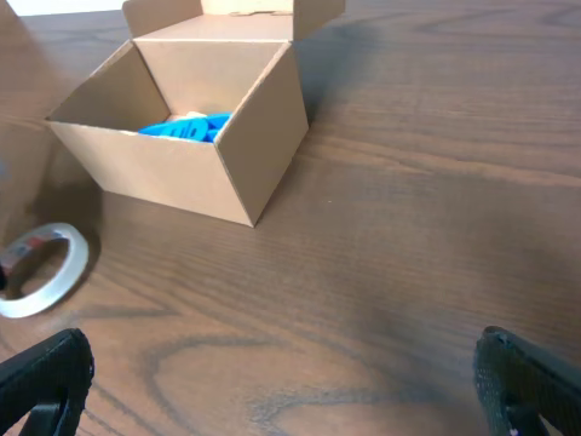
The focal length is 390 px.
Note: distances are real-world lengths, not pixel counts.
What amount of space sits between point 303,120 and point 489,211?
0.624ft

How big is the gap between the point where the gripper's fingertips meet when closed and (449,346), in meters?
0.20

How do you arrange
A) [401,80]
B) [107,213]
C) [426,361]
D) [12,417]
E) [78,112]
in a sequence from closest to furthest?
[12,417]
[426,361]
[78,112]
[107,213]
[401,80]

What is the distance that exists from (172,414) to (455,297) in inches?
8.24

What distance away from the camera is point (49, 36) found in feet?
2.46

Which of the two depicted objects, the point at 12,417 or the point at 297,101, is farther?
the point at 297,101

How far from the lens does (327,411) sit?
0.805 feet

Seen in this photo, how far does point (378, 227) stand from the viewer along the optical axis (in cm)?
32.2

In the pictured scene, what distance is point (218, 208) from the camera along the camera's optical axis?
0.35 meters

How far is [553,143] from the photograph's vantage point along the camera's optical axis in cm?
33.9

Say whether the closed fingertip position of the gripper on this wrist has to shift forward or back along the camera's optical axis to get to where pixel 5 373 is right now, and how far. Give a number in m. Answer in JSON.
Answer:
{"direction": "back", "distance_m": 0.028}

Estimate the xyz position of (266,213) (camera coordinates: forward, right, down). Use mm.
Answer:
(355, -22, -4)

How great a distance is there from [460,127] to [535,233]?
127 mm

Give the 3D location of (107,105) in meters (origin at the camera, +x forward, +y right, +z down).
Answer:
(0.398, -0.190, -0.116)

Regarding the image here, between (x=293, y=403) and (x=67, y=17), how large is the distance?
89.9 cm

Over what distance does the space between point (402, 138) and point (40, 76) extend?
2.011 feet

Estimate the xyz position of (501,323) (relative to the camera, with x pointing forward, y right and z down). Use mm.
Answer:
(257, 137, 69)

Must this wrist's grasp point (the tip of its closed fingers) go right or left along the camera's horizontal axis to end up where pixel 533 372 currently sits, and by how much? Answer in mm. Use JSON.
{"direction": "right", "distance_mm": 50}

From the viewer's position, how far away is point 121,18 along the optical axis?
728mm

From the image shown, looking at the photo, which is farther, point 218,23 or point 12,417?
point 218,23

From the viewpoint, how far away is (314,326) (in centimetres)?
28.1

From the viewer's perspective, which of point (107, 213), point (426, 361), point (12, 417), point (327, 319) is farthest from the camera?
point (107, 213)

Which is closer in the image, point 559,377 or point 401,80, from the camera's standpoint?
point 559,377

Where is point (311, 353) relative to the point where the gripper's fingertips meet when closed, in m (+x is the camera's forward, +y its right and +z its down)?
(0.175, 0.017, 0.058)

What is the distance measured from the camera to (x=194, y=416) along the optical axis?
10.22 inches

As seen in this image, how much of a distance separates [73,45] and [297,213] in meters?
0.62

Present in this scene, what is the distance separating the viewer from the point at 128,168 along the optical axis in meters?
0.35
